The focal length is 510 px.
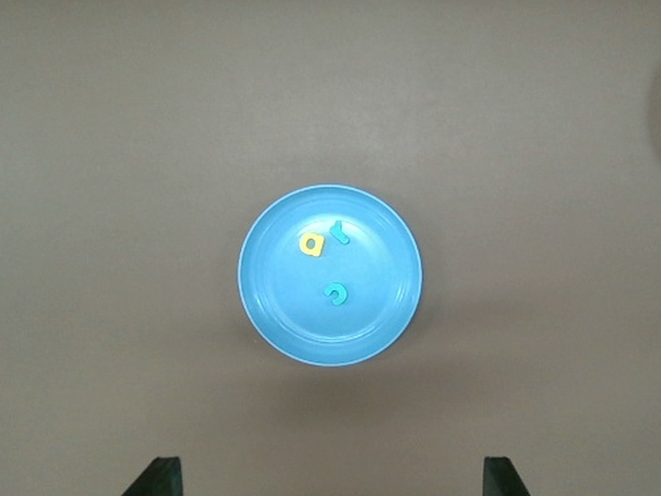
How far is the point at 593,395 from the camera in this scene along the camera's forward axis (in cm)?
56.6

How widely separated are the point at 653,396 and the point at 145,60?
68.6 cm

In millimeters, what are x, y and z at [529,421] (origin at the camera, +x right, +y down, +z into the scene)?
(233, 203, 572)

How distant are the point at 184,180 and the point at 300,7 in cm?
22.3

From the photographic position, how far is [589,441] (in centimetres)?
56.9

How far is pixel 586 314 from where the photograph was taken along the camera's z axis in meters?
0.560

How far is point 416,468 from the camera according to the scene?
58.4 cm

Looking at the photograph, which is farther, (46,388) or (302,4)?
(46,388)

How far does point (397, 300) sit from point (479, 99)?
235 millimetres

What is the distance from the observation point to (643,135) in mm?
543

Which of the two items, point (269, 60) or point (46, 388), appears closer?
point (269, 60)

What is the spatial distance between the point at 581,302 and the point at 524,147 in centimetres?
18.8

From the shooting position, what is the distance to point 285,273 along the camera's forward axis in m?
0.572

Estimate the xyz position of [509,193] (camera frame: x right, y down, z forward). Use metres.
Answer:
(0.199, -0.060, 0.556)

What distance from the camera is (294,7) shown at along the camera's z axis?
558 millimetres

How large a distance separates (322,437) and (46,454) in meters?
0.327

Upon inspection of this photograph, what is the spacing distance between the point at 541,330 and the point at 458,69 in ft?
1.000

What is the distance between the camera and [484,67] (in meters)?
0.549

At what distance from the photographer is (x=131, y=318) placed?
593mm

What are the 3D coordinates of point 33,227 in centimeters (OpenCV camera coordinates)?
(-33.0, -2.2, 59.3)
